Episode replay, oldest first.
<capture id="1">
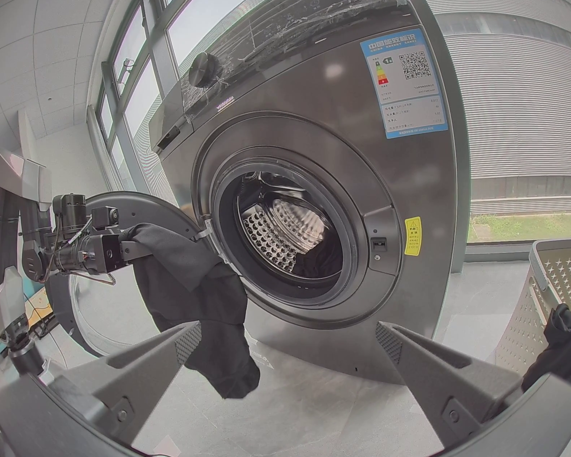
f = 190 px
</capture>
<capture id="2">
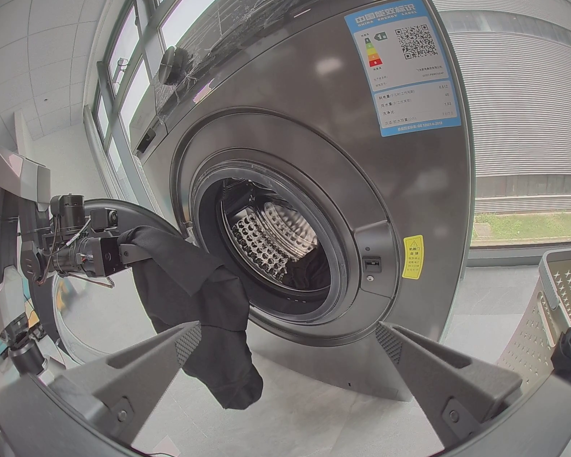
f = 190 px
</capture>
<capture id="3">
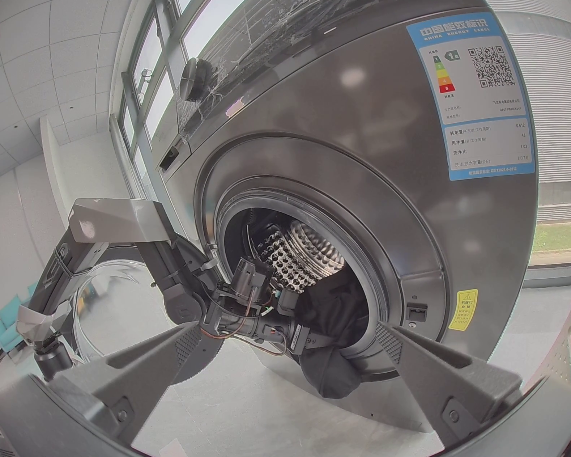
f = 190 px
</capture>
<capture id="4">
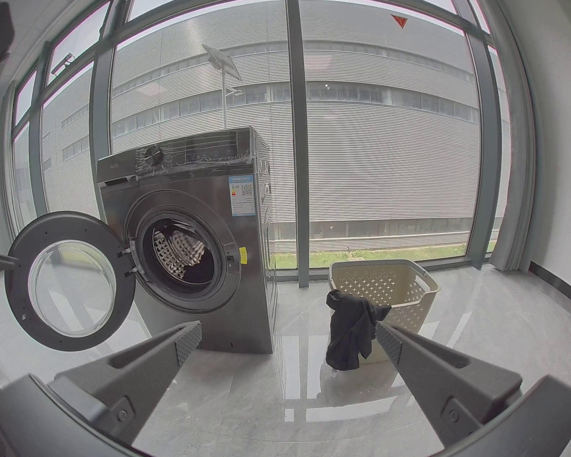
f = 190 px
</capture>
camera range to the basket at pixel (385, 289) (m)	0.76
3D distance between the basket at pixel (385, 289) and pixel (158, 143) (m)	1.01
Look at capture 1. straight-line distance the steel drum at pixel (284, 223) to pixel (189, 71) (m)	0.50
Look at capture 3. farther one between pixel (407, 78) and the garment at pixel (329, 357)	garment at pixel (329, 357)
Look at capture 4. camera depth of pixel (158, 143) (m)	0.45
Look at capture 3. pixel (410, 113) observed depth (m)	0.10
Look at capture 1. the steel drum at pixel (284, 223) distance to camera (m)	0.64
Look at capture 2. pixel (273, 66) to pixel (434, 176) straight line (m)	0.18
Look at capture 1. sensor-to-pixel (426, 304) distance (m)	0.24
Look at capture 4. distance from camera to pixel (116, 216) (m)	0.52
